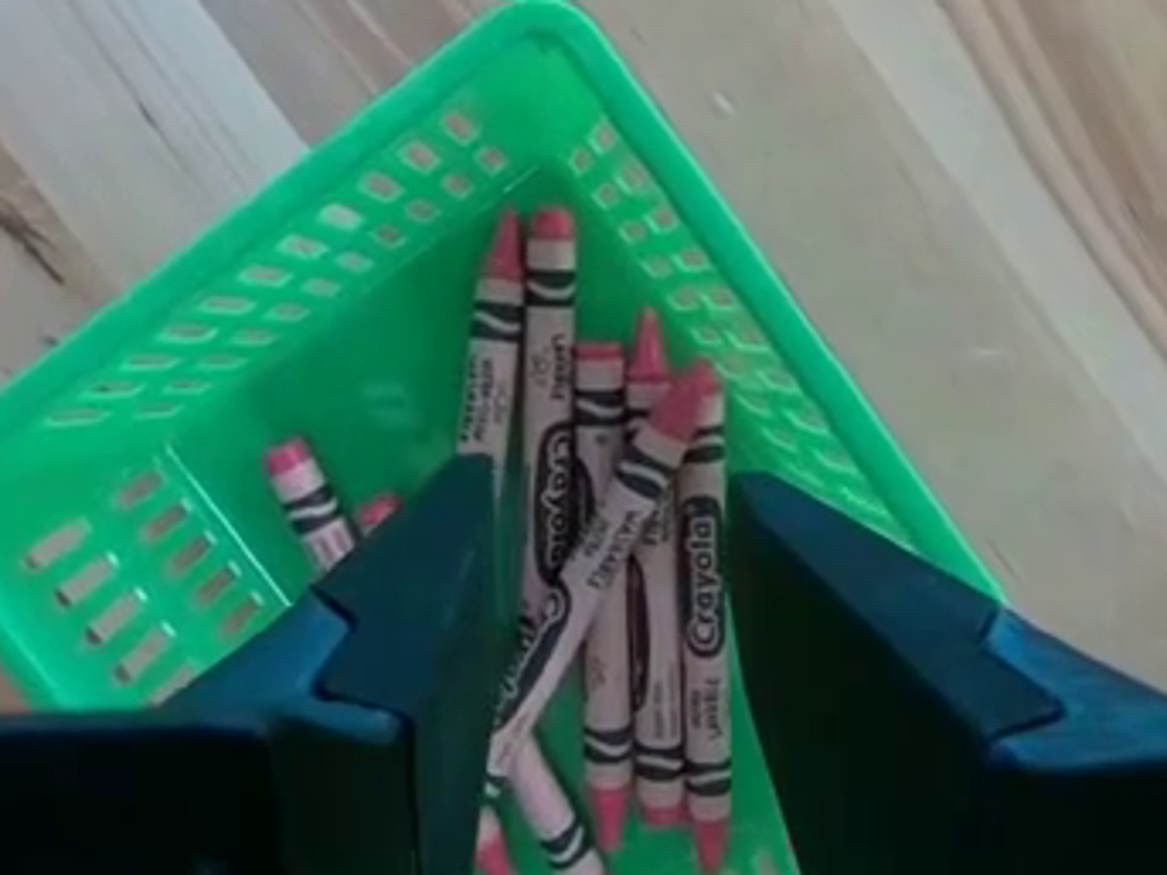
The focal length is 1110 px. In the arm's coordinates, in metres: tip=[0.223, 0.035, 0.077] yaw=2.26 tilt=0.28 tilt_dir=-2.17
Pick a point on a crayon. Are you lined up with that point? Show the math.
Crayon: pixel (600, 366)
Where the gripper would land: (637, 389)
Offset right in the image ≈ -0.007 m
Offset up in the image ≈ 0.004 m
Image right, in the arm's axes = (cos(yaw), sin(yaw)) = (cos(2.26), sin(2.26)) = (-0.636, 0.772)
Image up, in the arm's axes = (-sin(yaw), cos(yaw)) = (-0.772, -0.636)
Move = offset right × image right + offset up × image up = -0.007 × (-0.636, 0.772) + 0.004 × (-0.772, -0.636) = (0.001, -0.008) m
Goal = tip + move = (0.223, 0.035) + (0.001, -0.008) = (0.224, 0.027) m
Distance to move = √(0.001² + (-0.008)²) = 0.008 m
Lined up (within 0.02 m)? 0.008 < 0.02, so yes
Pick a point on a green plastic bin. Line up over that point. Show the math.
Green plastic bin: pixel (93, 526)
Where the gripper would land: (637, 389)
Offset right in the image ≈ -0.085 m
Offset up in the image ≈ -0.020 m
Image right, in the arm's axes = (cos(yaw), sin(yaw)) = (cos(2.26), sin(2.26)) = (-0.636, 0.772)
Image up, in the arm's axes = (-sin(yaw), cos(yaw)) = (-0.772, -0.636)
Move = offset right × image right + offset up × image up = -0.085 × (-0.636, 0.772) + (-0.020) × (-0.772, -0.636) = (0.070, -0.053) m
Goal = tip + move = (0.223, 0.035) + (0.070, -0.053) = (0.293, -0.018) m
Distance to move = √(0.070² + (-0.053)²) = 0.088 m
Lined up to begin with (within 0.02 m)? 0.088 ≥ 0.02, so no
